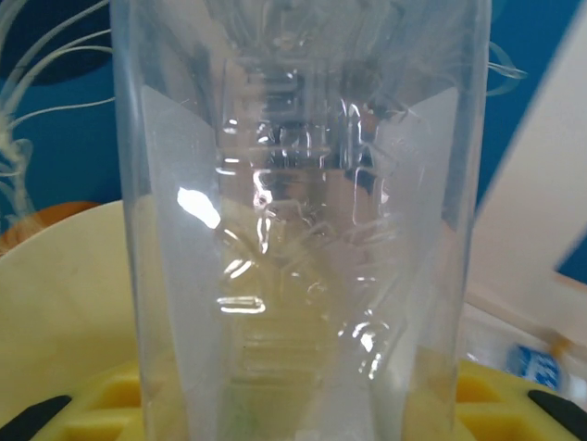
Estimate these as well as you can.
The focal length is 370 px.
- Please compute the straight-line distance between the surface at [484, 102] and the surface at [103, 104]. Use a full sentence.
- The estimated distance from the surface at [103, 104] to the surface at [484, 102] is 42.4 centimetres.
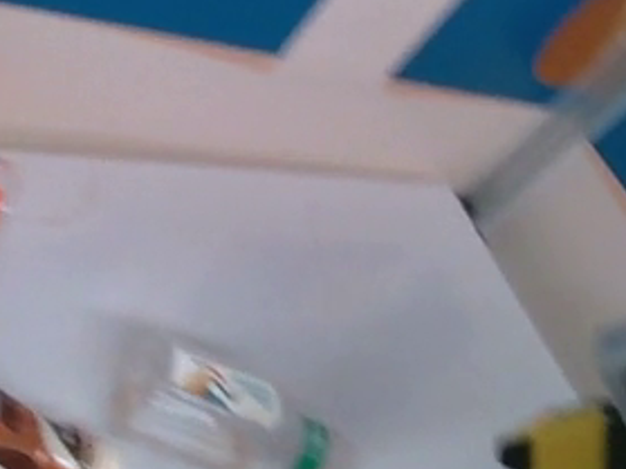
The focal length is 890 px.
- Please compute the straight-line distance between the surface at [129, 344] and the surface at [236, 151]. Use a full sentence.
- The estimated distance from the surface at [236, 151] to the surface at [129, 344] is 24.2 centimetres.
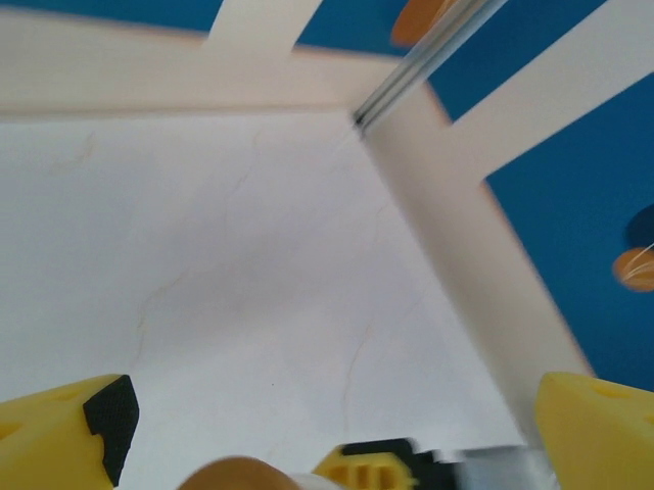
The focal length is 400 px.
- Please compute the straight-line distance between the surface at [484, 230] and the surface at [291, 215]. Use a full sentence.
- The estimated distance from the surface at [291, 215] to the surface at [484, 230] is 35.2 centimetres.
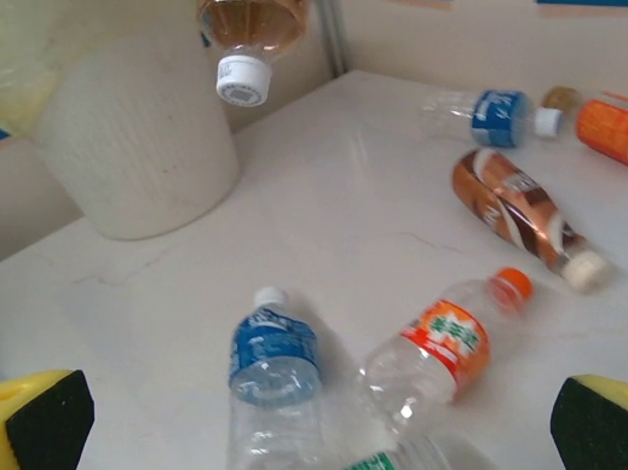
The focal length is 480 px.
- Please compute the straight-line distance between the surface at [224, 395] and the surface at [26, 154]. Use a full sentence.
- The estimated distance from the surface at [26, 154] to the surface at [224, 395] is 49.8 centimetres.
